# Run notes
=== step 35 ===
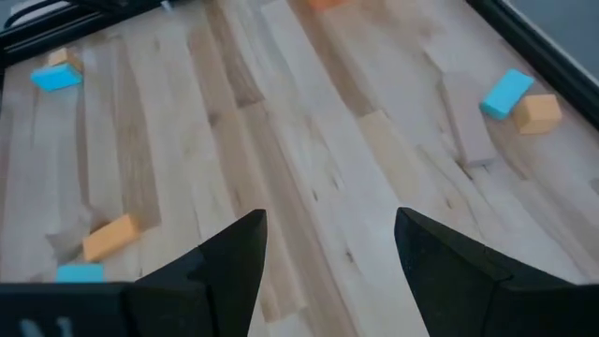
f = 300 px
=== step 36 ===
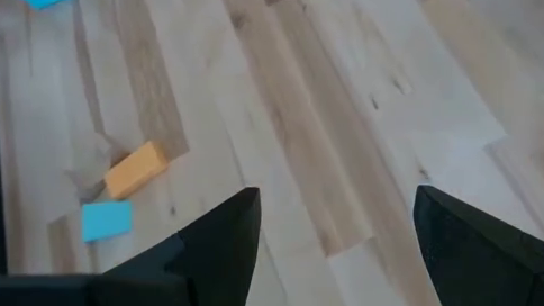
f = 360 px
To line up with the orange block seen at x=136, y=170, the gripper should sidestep left.
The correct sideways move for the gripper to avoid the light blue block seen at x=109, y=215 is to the right.
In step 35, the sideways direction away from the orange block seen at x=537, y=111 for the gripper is left.
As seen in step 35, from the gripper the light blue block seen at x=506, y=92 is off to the right.
